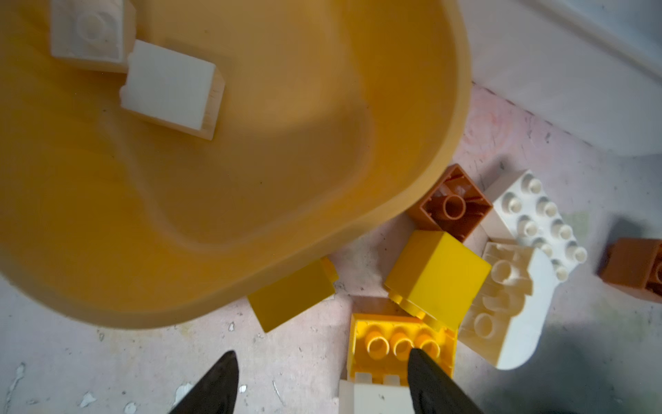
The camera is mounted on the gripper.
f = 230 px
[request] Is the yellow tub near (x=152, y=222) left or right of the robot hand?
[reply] My answer: left.
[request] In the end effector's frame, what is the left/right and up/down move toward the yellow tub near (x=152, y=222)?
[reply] You'd move 3.6in to the left and 1.2in up.
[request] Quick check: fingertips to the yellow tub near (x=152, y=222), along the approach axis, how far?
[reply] 2.1in.
